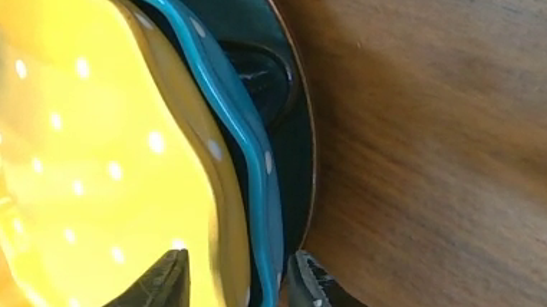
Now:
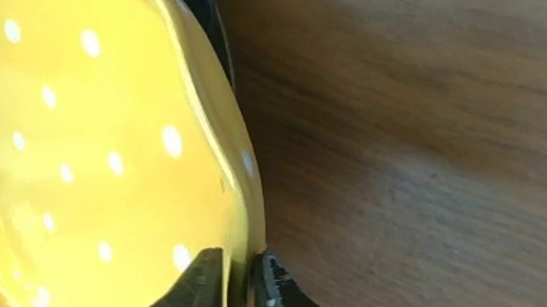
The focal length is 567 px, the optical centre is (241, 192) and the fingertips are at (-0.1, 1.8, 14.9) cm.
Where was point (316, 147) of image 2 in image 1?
[401, 217]
